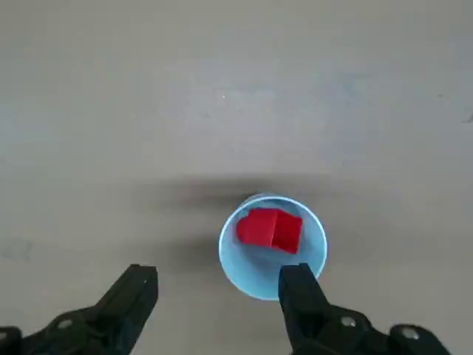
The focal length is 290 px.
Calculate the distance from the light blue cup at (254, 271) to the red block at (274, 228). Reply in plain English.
The Euclidean distance from the light blue cup at (254, 271) to the red block at (274, 228) measures 0.041 m.
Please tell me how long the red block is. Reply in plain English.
Along its longest axis, the red block measures 0.056 m.
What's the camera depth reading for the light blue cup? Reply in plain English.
The light blue cup sits 0.238 m from the camera.
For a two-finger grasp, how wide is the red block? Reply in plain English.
To grasp the red block, the gripper must open about 0.031 m.
